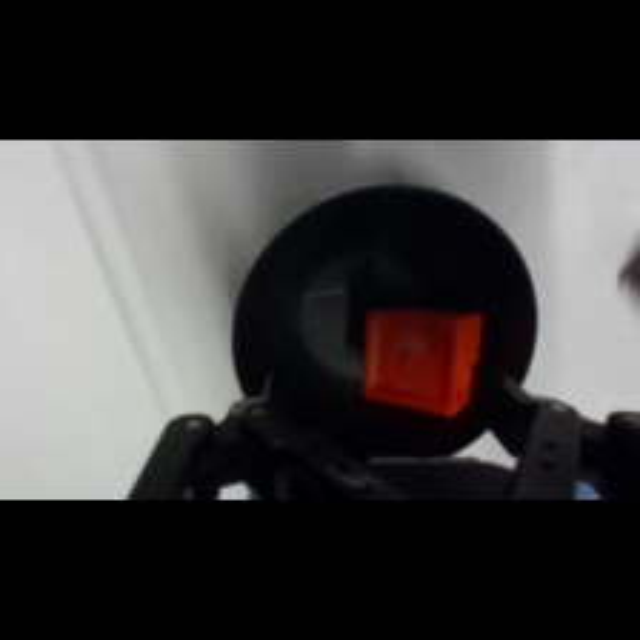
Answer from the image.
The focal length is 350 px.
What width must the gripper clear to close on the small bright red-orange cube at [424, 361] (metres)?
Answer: It measures about 0.060 metres.
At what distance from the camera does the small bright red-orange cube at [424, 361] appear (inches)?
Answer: Close to 7.7 inches.
